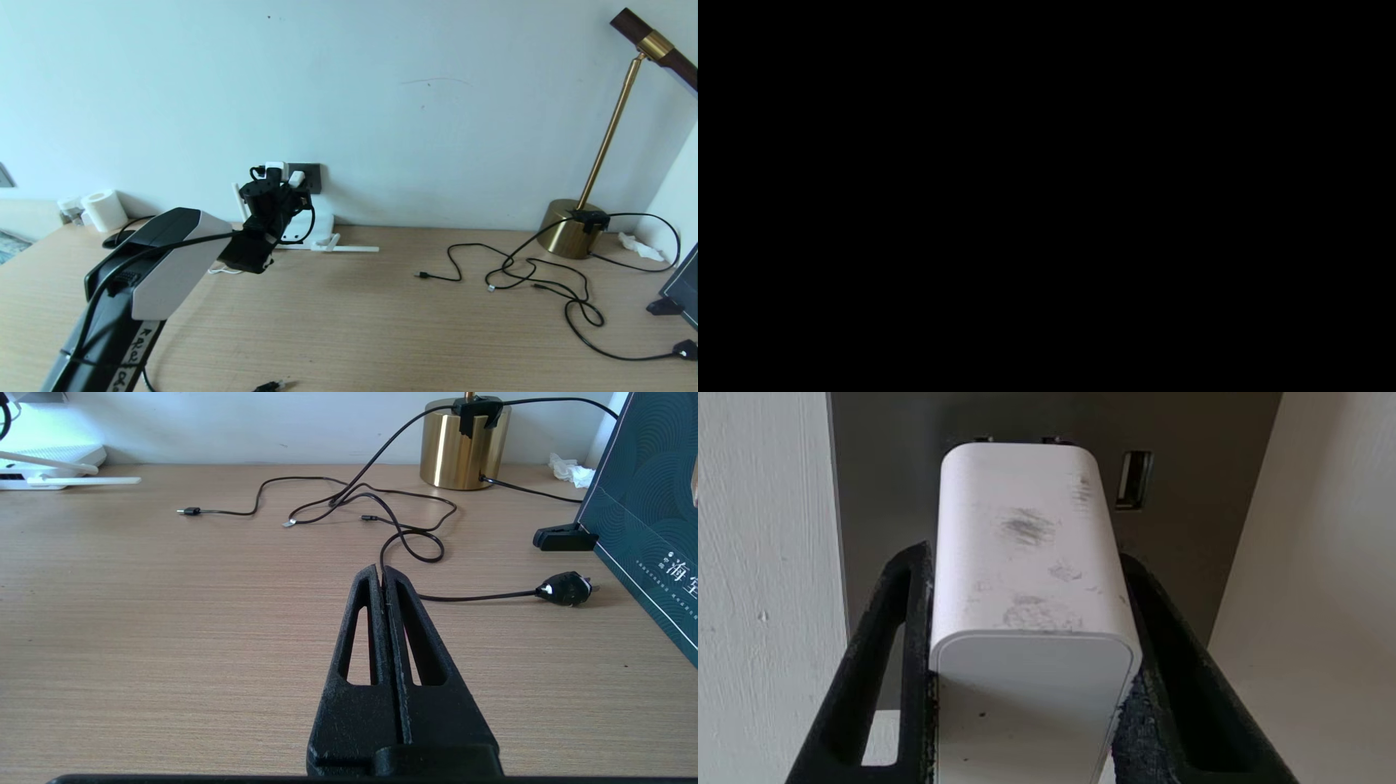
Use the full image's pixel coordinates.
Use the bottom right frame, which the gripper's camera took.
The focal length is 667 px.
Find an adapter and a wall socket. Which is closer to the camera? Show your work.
Adapter: at (1030, 627), depth ~ 9.3 cm
Wall socket: at (1059, 423), depth ~ 12.9 cm
Depths: 9.3 < 12.9
Closer to the camera: adapter
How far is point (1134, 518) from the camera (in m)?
0.141
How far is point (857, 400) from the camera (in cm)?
12.3
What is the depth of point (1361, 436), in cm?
14.3
